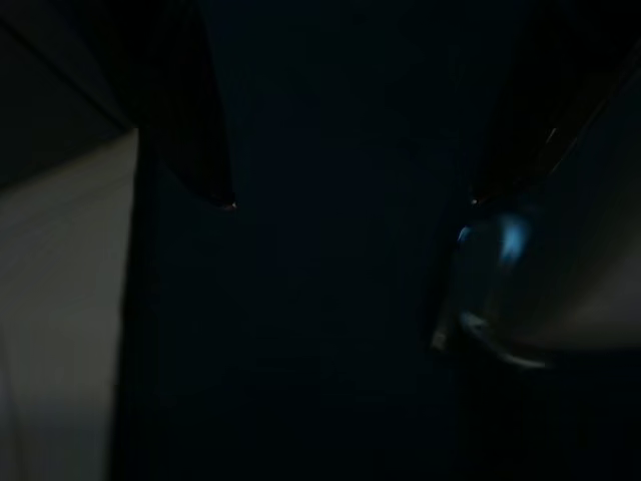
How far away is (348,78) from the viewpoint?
0.824 metres

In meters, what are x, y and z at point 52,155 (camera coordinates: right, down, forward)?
(-0.569, -0.192, 0.836)

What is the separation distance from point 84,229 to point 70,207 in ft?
0.217

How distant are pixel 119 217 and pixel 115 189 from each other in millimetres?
65

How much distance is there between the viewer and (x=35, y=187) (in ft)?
2.792

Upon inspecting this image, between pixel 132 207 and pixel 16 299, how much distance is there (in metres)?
0.300

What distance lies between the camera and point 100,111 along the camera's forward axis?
870 millimetres

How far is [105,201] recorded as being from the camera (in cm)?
81.2

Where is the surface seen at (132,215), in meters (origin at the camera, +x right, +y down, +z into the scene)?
(-0.374, -0.060, 0.788)

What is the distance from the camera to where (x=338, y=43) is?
0.846 m

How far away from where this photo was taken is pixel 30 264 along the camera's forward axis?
0.809 metres

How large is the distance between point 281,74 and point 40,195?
57.9 cm

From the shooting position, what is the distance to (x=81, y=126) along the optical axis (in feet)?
2.769

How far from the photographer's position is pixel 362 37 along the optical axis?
843 millimetres

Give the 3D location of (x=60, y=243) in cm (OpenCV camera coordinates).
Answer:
(-53.4, -0.7, 80.9)

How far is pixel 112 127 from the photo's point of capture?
849 millimetres
